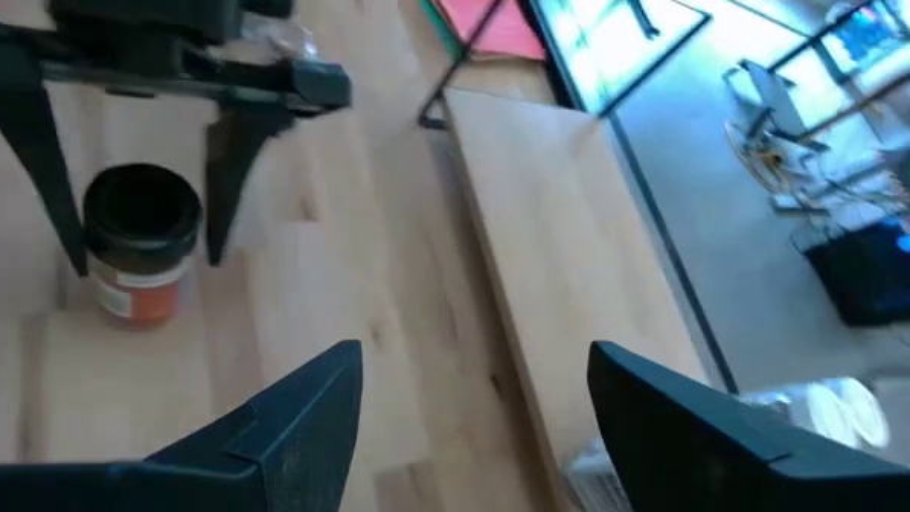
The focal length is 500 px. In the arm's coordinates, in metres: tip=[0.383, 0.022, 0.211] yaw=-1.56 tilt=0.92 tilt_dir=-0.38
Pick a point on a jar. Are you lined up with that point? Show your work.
Jar: at (140, 250)
Spot straight below the gripper: (276, 463)
Offset right in the image ≈ -0.085 m
Offset up in the image ≈ 0.070 m
Image right, in the arm's axes = (cos(yaw), sin(yaw)) = (cos(-1.56), sin(-1.56)) = (0.011, -1.000)
Image up, in the arm's axes = (-sin(yaw), cos(yaw)) = (1.000, 0.011)
Move = offset right × image right + offset up × image up = -0.085 × (0.011, -1.000) + 0.070 × (1.000, 0.011) = (0.069, 0.086) m
New position = tip + move = (0.383, 0.022) + (0.069, 0.086) = (0.452, 0.108) m
Distance to move = √(0.069² + 0.086²) = 0.110 m
Lined up (within 0.02 m)? 0.110 ≥ 0.02, so no
